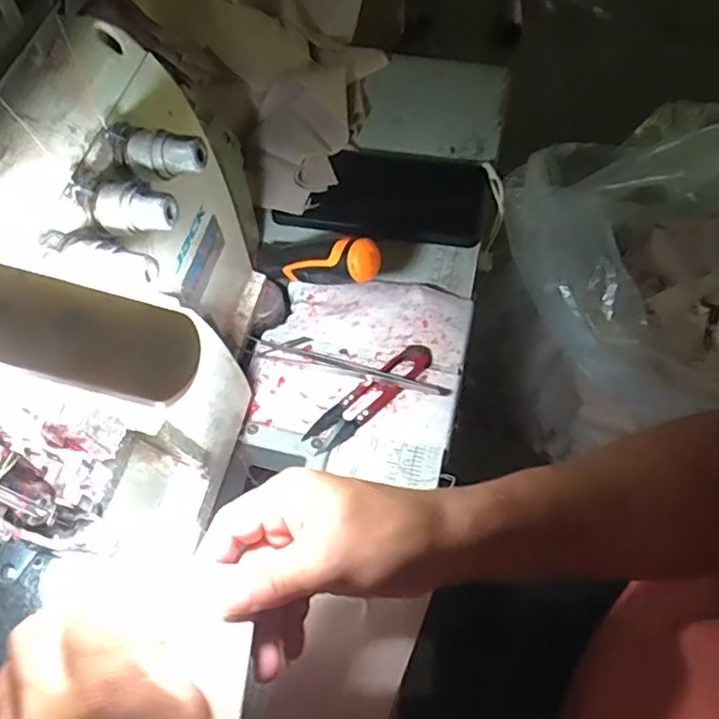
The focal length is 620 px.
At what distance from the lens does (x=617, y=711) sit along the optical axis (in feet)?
1.21

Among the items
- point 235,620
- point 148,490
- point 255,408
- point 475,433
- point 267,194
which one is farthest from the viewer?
point 475,433

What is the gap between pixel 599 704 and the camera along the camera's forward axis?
0.39 meters

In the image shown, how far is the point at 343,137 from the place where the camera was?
520 mm

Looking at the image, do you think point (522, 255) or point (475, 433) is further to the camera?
point (475, 433)

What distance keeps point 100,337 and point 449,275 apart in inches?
12.91

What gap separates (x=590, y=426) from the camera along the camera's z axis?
1.992ft

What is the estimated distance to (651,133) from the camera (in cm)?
63.9

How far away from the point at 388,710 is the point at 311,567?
0.14 m

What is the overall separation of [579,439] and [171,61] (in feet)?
1.61

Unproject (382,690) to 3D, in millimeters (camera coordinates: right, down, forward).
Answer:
(13, 183, 341)

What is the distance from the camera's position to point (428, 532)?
0.869 ft

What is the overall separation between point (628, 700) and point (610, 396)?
185 millimetres

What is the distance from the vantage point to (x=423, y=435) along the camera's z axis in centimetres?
41.6

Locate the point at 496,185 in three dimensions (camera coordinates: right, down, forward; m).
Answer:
(0.112, -0.142, 0.515)

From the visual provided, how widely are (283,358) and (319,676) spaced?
0.668ft

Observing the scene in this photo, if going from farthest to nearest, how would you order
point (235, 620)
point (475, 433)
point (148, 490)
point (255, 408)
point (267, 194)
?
point (475, 433) > point (267, 194) > point (255, 408) > point (148, 490) > point (235, 620)

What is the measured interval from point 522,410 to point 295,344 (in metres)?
0.25

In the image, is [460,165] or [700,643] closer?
[700,643]

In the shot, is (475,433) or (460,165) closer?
(460,165)

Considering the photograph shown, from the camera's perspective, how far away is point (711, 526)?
1.047 ft

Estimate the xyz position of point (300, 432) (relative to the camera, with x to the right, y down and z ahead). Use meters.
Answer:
(-0.040, 0.049, 0.414)

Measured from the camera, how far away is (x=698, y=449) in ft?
1.05
